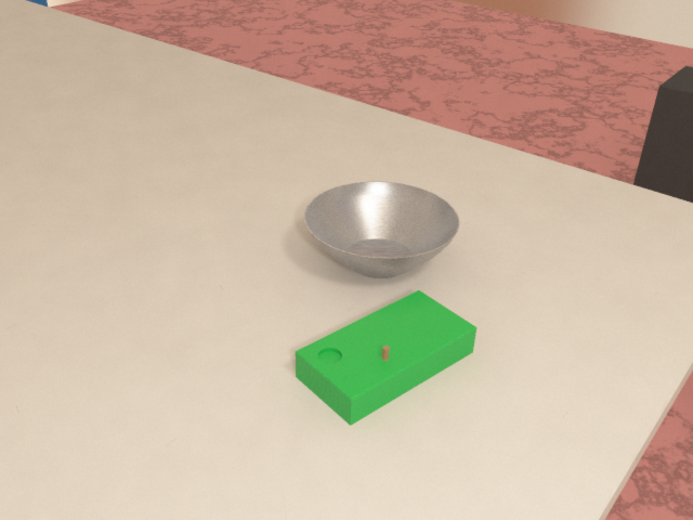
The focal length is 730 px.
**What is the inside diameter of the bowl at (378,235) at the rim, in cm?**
around 16.0 cm

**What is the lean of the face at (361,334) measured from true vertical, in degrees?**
around 90 degrees

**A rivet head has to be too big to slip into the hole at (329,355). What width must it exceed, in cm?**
around 2.1 cm

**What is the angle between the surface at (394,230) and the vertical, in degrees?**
around 47 degrees

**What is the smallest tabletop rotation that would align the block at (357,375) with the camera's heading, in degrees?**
around 49 degrees

